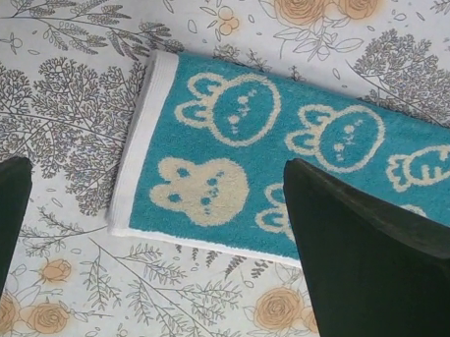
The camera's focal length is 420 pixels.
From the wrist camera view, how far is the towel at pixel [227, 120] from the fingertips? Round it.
0.14 meters.
